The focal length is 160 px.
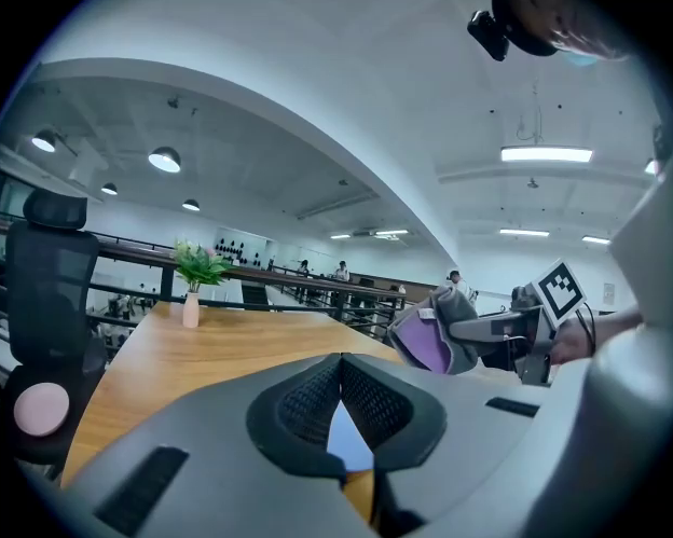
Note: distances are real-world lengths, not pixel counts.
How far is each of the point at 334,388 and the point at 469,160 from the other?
351.6 cm

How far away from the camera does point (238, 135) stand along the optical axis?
225.6cm

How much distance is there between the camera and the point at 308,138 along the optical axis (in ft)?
3.905

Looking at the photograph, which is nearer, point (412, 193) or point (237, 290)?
point (412, 193)

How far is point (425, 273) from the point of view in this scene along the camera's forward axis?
4.643 m

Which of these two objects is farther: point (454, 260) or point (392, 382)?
point (454, 260)

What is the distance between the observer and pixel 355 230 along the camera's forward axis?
539.0 centimetres

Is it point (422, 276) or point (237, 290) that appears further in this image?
point (422, 276)

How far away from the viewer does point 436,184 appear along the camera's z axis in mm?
2694

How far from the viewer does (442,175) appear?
100.53 inches

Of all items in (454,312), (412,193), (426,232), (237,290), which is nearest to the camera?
(454,312)

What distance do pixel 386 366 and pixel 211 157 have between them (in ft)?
15.866

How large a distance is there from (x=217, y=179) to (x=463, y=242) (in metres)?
7.600

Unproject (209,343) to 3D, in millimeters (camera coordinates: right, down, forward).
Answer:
(-403, 235, 413)

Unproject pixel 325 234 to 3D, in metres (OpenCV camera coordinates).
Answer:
(-0.383, -1.169, 5.420)

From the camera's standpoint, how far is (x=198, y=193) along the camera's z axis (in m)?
3.626

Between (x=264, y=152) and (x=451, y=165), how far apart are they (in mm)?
3576

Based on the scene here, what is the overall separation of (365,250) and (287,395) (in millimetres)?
5578

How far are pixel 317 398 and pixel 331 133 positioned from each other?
5.398ft

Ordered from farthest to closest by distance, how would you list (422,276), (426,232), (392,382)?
(422,276) → (426,232) → (392,382)

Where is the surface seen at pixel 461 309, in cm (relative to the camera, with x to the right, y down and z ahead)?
(17.9, 5.8, 19.7)

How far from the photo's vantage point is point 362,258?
547.5 cm

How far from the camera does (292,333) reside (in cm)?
69.3
